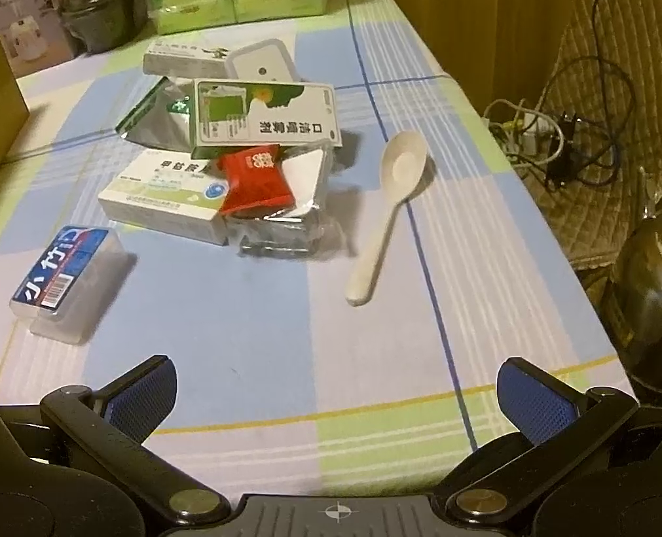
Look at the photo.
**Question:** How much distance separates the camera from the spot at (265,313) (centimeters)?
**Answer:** 29.6 centimetres

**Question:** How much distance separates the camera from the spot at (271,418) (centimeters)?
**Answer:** 24.8 centimetres

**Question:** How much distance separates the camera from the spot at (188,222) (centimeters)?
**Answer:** 33.8 centimetres

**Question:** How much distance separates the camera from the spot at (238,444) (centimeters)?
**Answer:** 24.0 centimetres

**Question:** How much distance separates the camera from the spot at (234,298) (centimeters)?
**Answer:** 30.8 centimetres

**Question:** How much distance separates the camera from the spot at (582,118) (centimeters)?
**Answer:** 82.8 centimetres

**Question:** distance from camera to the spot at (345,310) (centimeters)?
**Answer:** 29.1 centimetres

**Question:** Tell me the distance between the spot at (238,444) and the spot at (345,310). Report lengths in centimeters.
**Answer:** 10.1 centimetres

